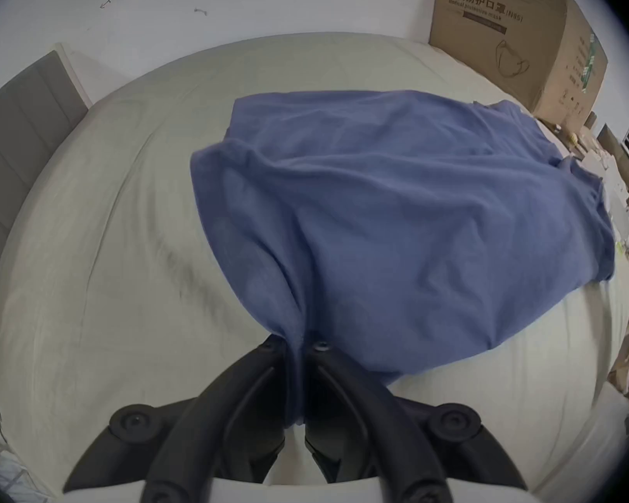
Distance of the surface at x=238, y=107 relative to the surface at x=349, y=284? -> 24.0 cm
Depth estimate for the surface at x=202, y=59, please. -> 42.0 cm
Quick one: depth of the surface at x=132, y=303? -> 12.6 cm
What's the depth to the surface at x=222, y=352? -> 11.7 cm
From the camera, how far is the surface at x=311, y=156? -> 17.0 cm
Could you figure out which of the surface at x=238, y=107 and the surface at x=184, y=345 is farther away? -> The surface at x=238, y=107
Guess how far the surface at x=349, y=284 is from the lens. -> 12.3 cm
